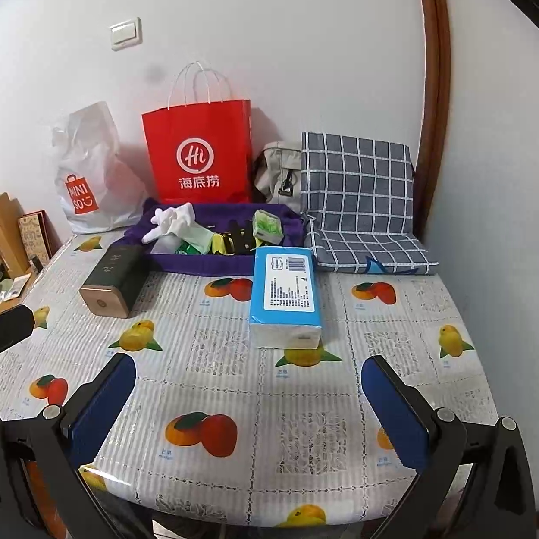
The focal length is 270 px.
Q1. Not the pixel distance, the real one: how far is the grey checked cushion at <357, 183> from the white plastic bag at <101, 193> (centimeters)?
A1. 56.9 centimeters

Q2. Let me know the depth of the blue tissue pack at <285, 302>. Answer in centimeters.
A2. 33.8 centimeters

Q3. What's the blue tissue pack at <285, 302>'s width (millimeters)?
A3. 90 millimeters

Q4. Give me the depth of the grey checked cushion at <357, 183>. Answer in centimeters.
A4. 50.5 centimeters

